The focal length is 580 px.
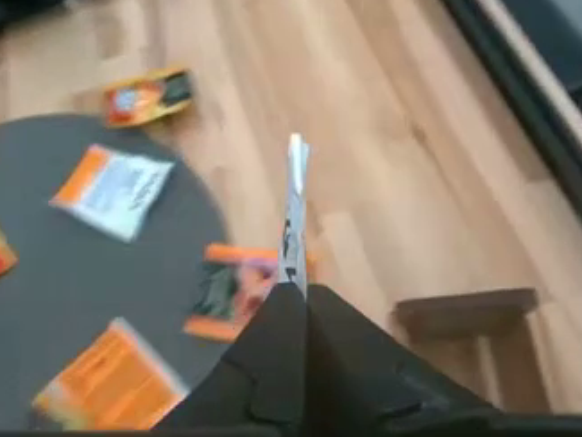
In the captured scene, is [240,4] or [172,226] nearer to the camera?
[172,226]

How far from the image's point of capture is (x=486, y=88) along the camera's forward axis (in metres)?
0.44

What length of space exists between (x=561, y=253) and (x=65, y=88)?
16.48 inches

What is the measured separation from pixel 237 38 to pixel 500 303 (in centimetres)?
32.4

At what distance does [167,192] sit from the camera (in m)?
0.44

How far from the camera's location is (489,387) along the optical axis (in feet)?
1.09

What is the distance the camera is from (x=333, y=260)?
0.40m

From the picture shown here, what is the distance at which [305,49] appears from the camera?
487 mm

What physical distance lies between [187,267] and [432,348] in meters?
0.17

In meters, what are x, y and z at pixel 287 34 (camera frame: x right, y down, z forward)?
(-0.004, -0.158, 0.498)

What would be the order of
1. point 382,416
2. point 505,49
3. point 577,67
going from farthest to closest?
point 577,67 > point 505,49 > point 382,416

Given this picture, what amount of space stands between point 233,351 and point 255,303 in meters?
0.31

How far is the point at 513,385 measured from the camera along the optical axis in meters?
0.32

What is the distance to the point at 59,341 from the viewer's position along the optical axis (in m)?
0.39

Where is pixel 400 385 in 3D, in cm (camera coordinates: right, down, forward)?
(1.2, 1.9, 6.9)

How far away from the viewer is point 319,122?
0.45 m

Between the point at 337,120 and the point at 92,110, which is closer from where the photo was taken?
the point at 337,120

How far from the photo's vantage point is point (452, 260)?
38.3cm

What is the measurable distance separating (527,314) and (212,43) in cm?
34.1

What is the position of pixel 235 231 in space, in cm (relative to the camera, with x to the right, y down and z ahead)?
(-4.1, 1.0, 41.4)

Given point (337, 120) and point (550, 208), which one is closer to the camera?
point (550, 208)

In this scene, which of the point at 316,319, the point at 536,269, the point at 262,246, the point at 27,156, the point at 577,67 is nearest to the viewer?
the point at 316,319

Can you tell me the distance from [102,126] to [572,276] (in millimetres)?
365
